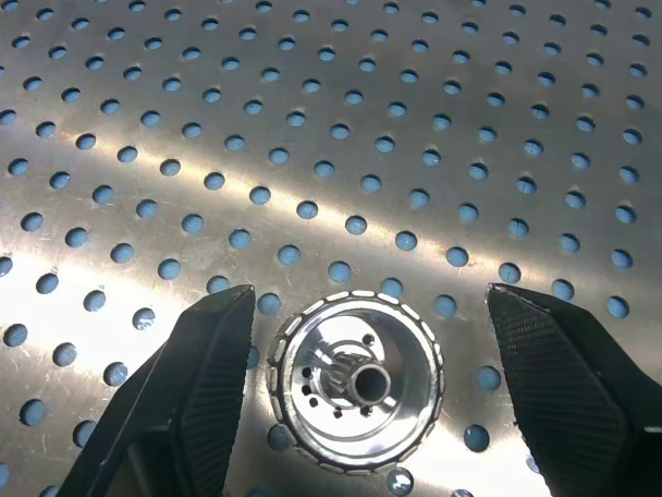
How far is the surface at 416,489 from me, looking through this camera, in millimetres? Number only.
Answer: 105
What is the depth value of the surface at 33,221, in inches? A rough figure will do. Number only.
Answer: 5
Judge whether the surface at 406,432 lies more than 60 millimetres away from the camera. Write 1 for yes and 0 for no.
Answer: 1
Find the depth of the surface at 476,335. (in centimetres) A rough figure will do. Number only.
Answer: 12
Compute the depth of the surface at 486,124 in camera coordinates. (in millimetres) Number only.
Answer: 152
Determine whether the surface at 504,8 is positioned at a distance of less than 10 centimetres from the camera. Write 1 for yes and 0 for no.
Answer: 0
